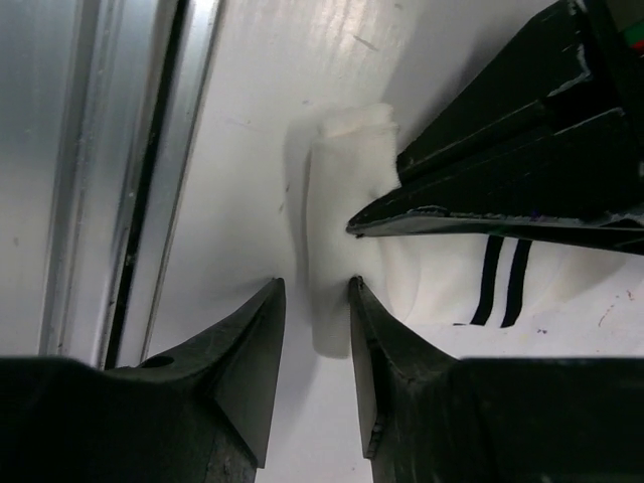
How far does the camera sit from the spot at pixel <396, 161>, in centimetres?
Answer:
11.9 centimetres
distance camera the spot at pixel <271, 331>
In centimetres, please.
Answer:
12.4 centimetres
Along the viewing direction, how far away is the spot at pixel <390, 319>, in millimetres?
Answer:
103 millimetres
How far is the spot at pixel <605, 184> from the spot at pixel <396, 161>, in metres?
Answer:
0.056 metres
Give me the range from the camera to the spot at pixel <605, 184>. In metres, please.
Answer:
0.075 metres
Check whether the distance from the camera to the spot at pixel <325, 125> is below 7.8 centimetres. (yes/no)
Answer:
No
